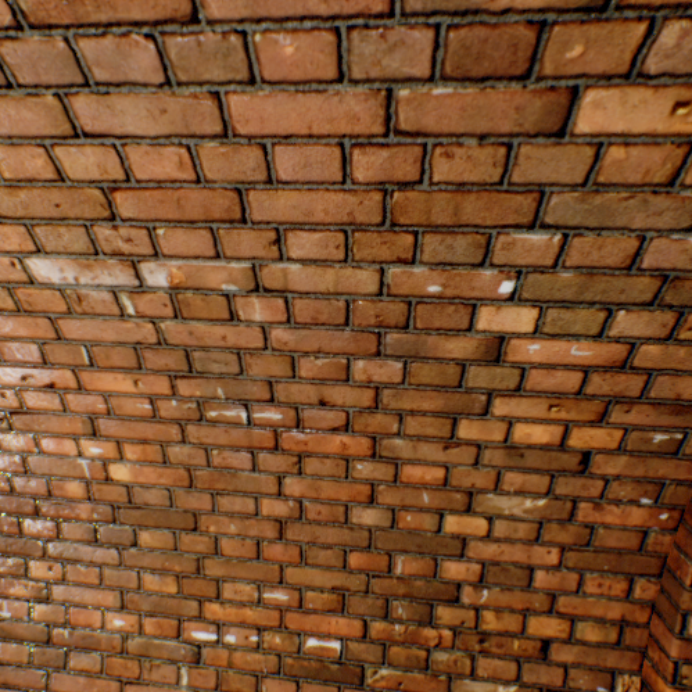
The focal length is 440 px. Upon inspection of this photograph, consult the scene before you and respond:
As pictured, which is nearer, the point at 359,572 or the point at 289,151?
the point at 289,151

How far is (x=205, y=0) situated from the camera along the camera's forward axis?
0.71m

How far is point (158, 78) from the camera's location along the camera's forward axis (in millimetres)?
811

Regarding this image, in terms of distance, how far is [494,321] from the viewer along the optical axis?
1.12 meters

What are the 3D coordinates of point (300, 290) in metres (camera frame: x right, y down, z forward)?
(-0.12, -0.14, 1.12)

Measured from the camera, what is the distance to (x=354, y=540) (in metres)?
1.51

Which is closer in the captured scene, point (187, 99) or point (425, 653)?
point (187, 99)

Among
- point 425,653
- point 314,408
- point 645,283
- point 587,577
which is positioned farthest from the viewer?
point 425,653

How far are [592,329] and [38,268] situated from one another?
142cm

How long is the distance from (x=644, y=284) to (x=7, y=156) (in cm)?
142

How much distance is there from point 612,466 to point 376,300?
2.87ft

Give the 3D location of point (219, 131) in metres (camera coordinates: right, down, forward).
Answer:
(-0.25, -0.42, 0.87)

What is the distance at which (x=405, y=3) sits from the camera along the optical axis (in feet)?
2.28

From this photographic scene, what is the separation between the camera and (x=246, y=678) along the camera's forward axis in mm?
1627

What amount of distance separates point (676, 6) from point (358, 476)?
1265 mm

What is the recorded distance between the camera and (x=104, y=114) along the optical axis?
34.2 inches

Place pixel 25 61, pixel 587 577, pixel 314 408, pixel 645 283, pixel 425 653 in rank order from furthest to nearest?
pixel 425 653, pixel 587 577, pixel 314 408, pixel 645 283, pixel 25 61

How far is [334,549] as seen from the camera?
1530 mm

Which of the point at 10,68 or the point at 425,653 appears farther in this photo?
the point at 425,653

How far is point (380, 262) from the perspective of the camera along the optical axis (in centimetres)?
105

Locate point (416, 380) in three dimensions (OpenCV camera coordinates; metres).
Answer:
(0.20, 0.10, 1.25)

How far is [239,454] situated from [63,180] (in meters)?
0.90

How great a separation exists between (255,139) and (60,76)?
0.37 metres
